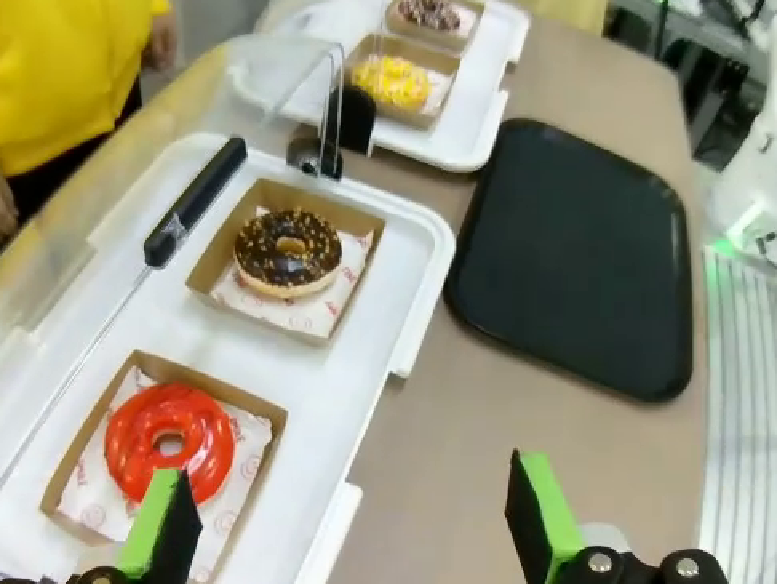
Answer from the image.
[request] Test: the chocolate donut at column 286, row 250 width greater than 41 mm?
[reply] yes
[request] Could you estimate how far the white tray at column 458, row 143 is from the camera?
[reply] approx. 63.4 cm
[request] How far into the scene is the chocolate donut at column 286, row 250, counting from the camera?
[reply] approx. 50.2 cm
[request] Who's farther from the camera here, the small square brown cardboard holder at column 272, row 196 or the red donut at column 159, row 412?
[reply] the small square brown cardboard holder
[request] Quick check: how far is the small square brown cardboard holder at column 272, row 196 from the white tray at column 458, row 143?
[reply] approx. 23.7 cm
